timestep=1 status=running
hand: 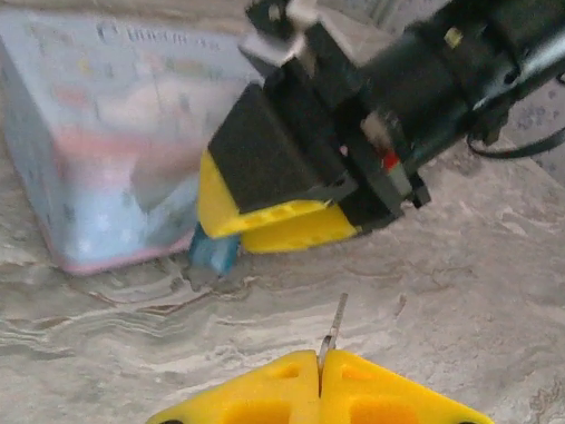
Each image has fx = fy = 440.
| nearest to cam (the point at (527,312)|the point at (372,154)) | the point at (372,154) |
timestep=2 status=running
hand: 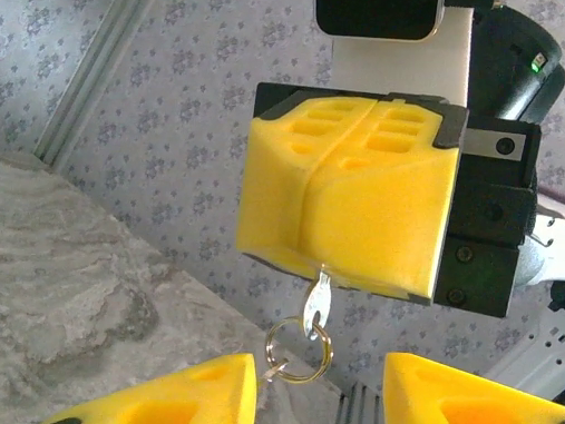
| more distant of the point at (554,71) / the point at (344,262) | the point at (554,71) |
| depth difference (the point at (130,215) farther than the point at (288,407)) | 10.1 in |
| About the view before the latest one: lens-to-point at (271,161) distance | 7.0 in |
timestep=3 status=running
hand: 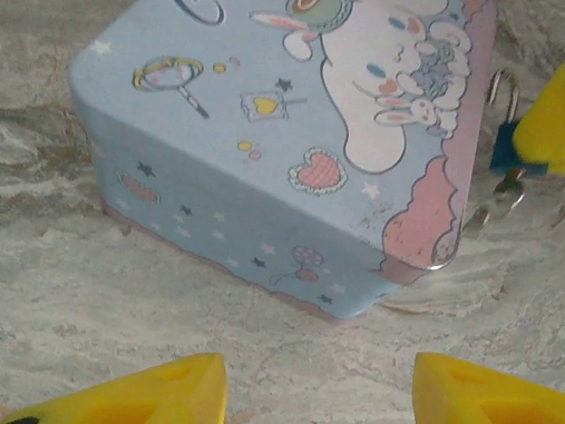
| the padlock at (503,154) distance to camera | 7.7 in |
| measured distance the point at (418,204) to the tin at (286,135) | 1.9 in |
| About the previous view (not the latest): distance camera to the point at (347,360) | 31.4 in |
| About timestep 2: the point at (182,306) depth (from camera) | 26.8 in |
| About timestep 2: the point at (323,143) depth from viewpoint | 3.7 in |
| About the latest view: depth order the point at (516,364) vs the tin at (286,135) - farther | the point at (516,364) |
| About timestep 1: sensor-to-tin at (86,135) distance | 7.9 in |
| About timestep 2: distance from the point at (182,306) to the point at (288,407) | 8.6 in |
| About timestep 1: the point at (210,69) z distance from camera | 11.1 in |
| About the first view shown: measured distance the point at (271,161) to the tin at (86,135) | 3.4 in |
